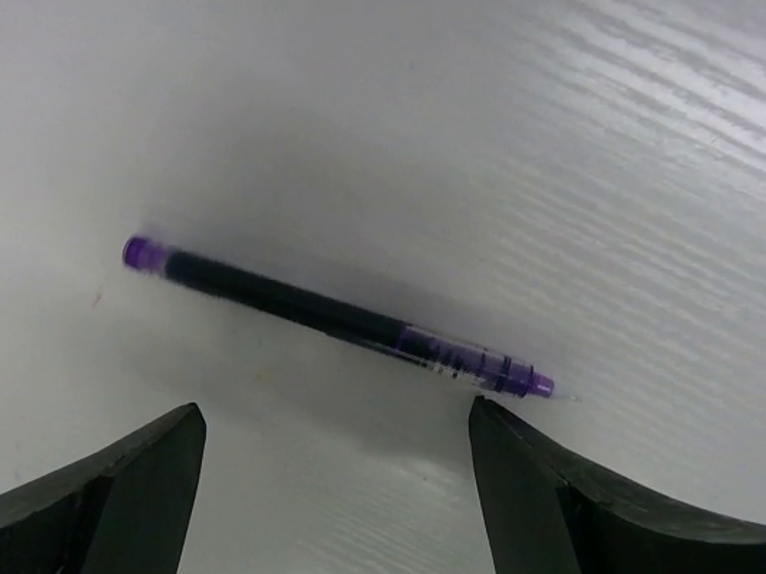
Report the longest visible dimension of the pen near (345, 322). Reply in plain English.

12.0 centimeters or so.

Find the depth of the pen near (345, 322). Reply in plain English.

Approximately 14.8 centimeters.

